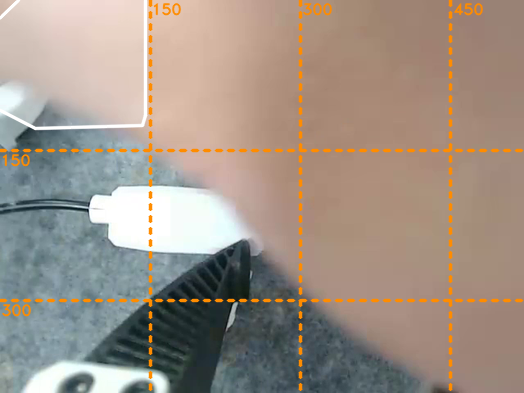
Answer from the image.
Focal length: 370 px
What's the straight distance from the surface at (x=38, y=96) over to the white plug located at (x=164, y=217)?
~6.4 centimetres
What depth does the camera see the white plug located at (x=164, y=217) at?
13.7 centimetres, roughly.
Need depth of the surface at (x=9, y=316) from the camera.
It's roughly 12.9 centimetres from the lens.
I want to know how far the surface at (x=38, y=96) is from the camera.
The camera is 13.6 centimetres from the surface at (x=38, y=96).
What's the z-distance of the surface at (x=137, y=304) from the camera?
Maybe 13.7 centimetres.
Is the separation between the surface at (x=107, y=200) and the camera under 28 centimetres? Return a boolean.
true
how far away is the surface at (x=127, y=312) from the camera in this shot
Roughly 13.6 centimetres from the viewpoint.
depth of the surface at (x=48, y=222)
Looks like 13.5 centimetres.
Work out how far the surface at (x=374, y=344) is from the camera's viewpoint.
14.8 centimetres, roughly.
